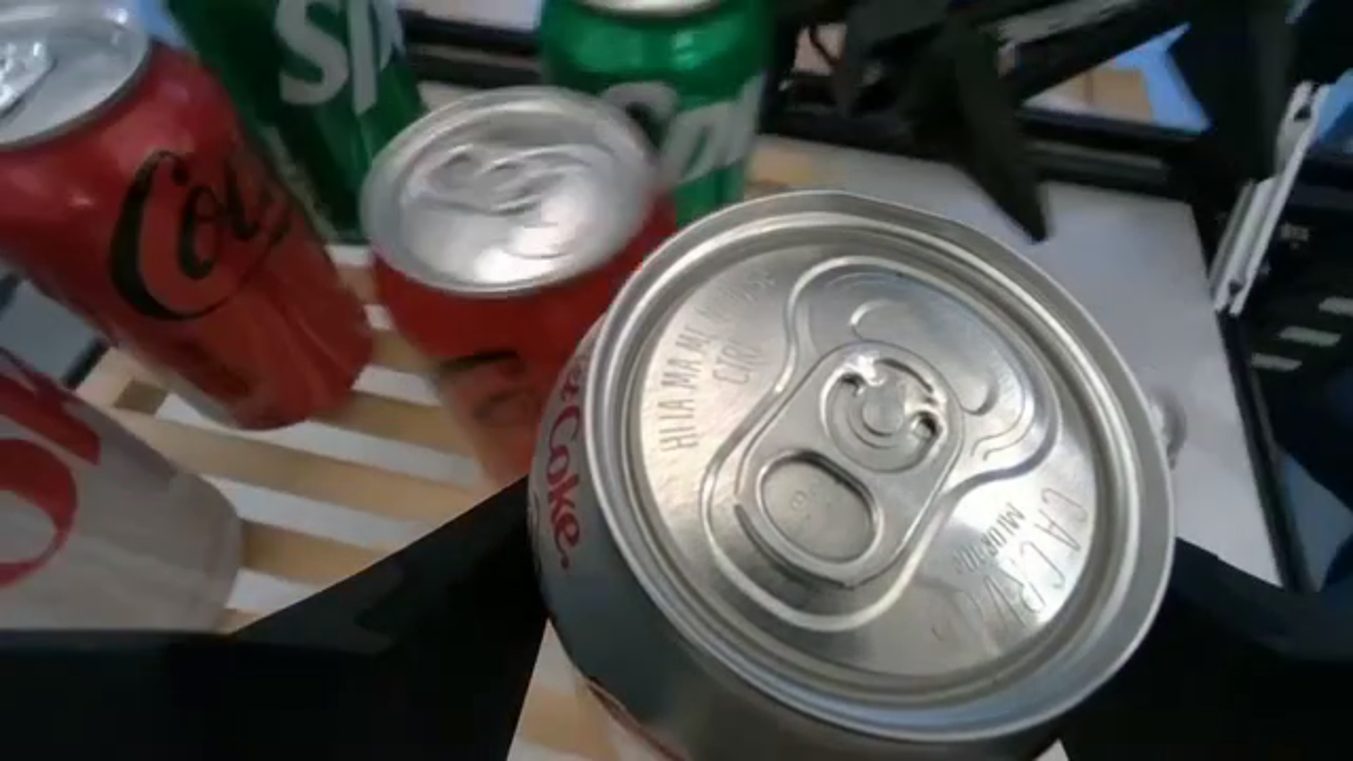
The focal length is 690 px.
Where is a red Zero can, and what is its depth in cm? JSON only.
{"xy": [157, 233], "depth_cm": 15.9}
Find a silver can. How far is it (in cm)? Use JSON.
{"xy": [853, 510], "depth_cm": 6.9}
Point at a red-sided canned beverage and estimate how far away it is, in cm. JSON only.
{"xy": [119, 529], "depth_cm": 16.0}
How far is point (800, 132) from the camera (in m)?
0.58
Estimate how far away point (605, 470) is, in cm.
6.9
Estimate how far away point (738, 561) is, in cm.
6.6
